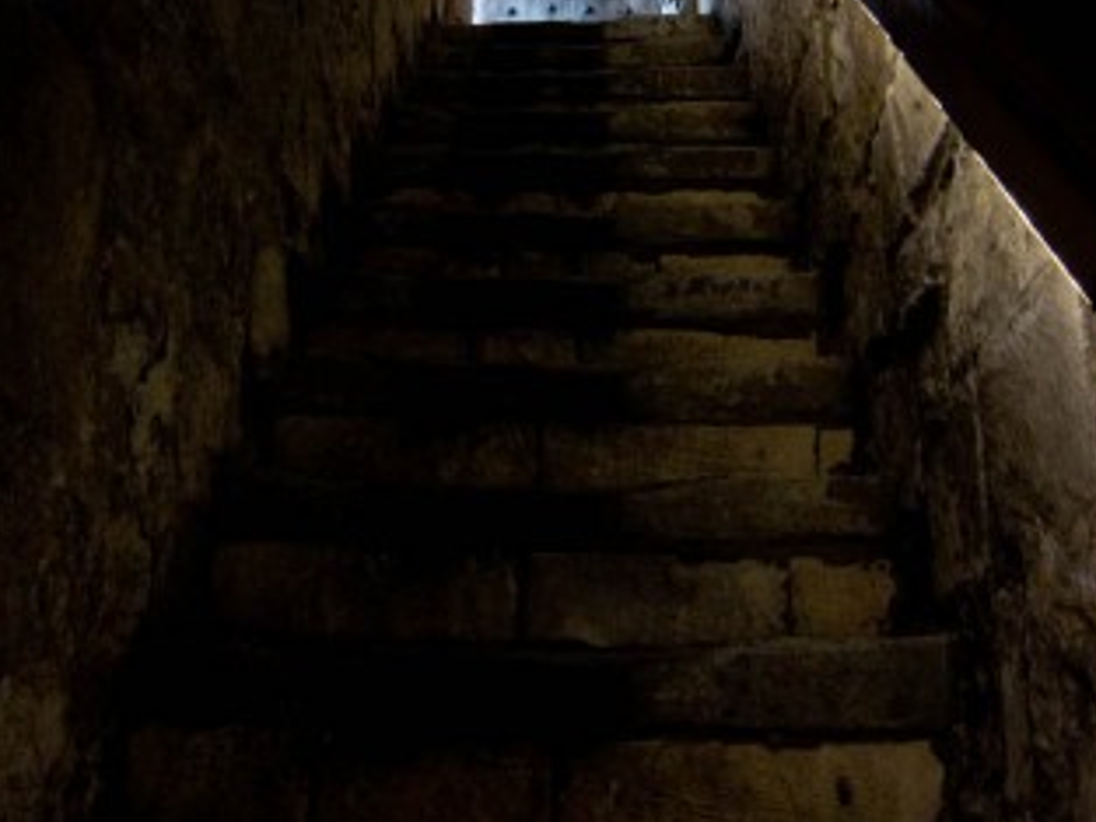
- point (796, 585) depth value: 1.65 meters
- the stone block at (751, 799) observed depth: 1.42 meters
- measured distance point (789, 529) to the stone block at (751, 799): 0.41 meters
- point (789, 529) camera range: 1.72 meters
